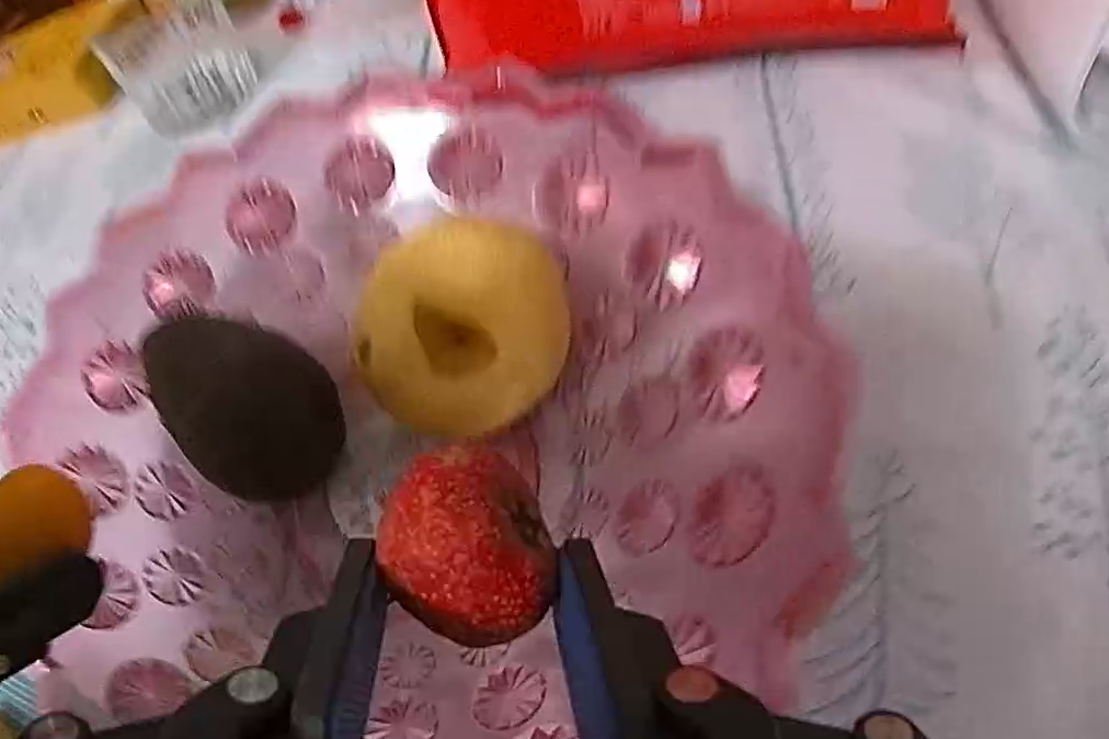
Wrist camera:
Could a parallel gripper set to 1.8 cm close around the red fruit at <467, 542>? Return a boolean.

False

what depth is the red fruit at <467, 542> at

From where the picture was taken, the red fruit at <467, 542> is about 4.2 in away.

